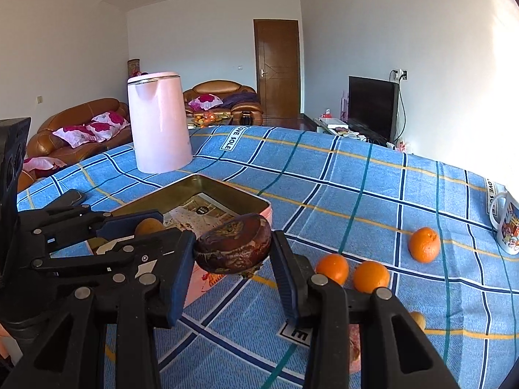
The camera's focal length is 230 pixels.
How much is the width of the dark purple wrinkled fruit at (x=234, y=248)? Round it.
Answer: 0.04 meters
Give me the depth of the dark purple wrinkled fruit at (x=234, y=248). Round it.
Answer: 0.10 meters
